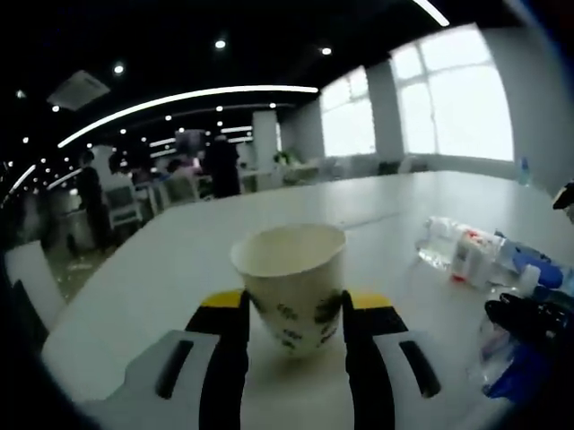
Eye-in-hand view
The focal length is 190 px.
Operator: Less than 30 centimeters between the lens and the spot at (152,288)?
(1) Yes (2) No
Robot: (1) Yes
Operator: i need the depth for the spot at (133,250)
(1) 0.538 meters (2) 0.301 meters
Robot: (2) 0.301 meters
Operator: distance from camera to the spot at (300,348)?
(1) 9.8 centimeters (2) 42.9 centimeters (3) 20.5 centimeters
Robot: (1) 9.8 centimeters
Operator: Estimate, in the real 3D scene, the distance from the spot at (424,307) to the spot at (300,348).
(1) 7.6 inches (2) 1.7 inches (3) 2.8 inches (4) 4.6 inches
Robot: (4) 4.6 inches
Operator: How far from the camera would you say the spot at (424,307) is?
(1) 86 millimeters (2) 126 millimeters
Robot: (2) 126 millimeters
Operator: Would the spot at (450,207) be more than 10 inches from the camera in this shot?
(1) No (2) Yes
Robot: (2) Yes
